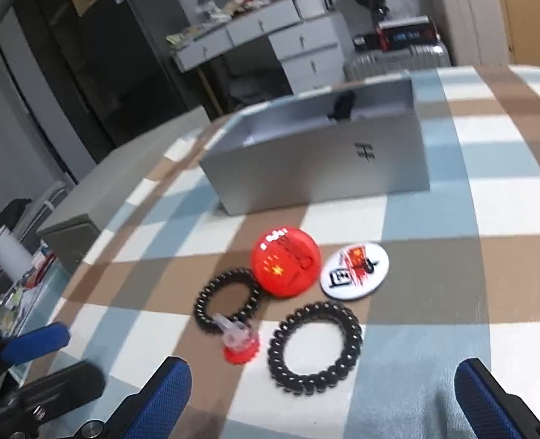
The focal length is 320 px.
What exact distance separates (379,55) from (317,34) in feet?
1.339

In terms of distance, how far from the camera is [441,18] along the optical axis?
3.809 ft

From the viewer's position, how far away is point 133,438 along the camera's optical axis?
0.210 ft

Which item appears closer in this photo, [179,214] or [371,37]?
[179,214]

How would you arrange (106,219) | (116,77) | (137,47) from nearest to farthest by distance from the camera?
1. (106,219)
2. (137,47)
3. (116,77)

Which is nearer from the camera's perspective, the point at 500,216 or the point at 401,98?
the point at 500,216

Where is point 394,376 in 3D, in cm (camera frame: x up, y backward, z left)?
(-7.0, -12.2, -5.5)

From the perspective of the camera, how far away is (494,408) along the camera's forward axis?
59 millimetres

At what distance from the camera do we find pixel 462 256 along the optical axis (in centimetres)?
15.5

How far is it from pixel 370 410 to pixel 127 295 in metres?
0.246

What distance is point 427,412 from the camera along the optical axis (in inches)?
4.00

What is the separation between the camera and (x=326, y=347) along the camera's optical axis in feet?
0.495

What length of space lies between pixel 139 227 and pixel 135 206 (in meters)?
0.093

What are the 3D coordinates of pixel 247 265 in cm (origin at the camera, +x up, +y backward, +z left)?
(-3.3, -23.3, 1.7)

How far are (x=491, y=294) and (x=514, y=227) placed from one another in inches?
2.19

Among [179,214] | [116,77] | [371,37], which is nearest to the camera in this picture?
[179,214]

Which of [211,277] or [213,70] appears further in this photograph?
[213,70]

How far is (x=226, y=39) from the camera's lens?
1.555 meters

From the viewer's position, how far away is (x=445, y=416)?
9.6 centimetres

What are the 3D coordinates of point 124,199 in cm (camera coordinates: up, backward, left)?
(4.1, -50.0, 24.8)

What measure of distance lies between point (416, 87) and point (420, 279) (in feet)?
1.169

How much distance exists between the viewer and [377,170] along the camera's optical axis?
0.217 meters

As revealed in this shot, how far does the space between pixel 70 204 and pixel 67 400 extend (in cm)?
64.2
